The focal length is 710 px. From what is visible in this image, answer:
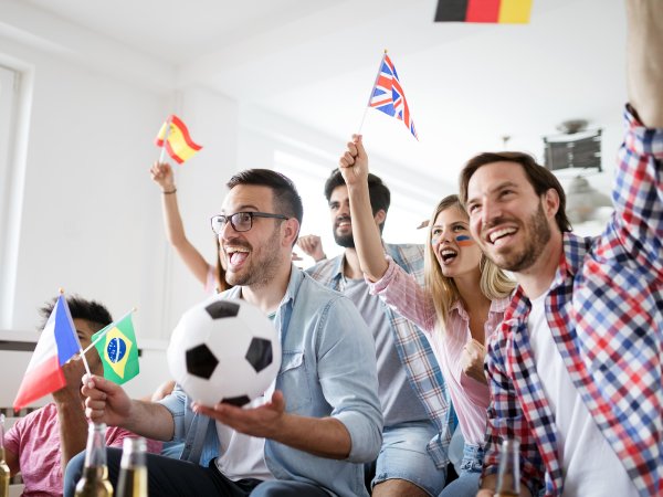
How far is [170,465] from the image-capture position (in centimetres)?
186

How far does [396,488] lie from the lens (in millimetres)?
2211

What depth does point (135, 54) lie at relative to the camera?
466cm

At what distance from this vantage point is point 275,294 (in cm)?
204

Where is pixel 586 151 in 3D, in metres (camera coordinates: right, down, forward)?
(2.15, -0.82, 5.97)

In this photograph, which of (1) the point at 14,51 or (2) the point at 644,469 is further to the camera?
(1) the point at 14,51

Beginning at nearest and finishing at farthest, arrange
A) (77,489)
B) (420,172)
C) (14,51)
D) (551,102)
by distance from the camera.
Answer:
1. (77,489)
2. (14,51)
3. (551,102)
4. (420,172)

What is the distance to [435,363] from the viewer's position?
2.44 m

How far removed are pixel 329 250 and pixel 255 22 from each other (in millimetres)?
2745

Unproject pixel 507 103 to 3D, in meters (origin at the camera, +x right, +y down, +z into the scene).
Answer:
(1.43, -1.18, 5.75)

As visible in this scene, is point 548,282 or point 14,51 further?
point 14,51

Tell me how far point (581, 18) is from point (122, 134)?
120 inches

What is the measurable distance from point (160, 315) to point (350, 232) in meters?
2.31

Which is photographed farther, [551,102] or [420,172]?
[420,172]

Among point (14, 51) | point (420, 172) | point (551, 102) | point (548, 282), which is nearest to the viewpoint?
point (548, 282)

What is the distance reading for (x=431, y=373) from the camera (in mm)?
2408

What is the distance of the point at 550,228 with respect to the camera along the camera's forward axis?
1.70 meters

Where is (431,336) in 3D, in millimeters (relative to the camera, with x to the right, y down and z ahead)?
(323, 284, 2289)

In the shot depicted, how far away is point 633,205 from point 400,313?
1.06m

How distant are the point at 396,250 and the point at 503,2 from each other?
57.7 inches

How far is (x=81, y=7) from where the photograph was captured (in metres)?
4.15

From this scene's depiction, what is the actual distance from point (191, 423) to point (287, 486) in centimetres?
45

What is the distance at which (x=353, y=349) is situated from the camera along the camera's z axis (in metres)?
1.83
